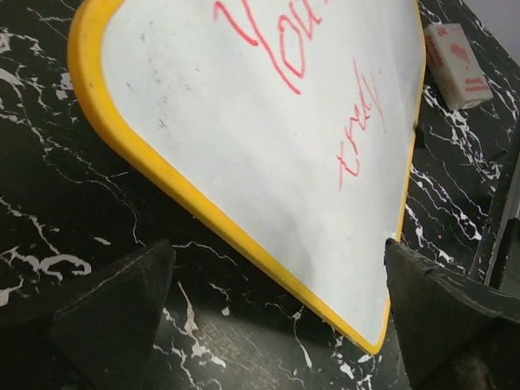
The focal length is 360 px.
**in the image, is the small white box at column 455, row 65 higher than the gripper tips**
Yes.

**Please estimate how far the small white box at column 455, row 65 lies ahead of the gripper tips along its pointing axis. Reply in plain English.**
In the pointing direction, the distance still to close between the jaws and the small white box at column 455, row 65 is 35.2 cm.

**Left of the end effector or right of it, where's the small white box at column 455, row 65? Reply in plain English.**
The lateral correction needed for the small white box at column 455, row 65 is to the right.

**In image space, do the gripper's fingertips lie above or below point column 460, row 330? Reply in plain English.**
In the image, the gripper's fingertips are above point column 460, row 330.

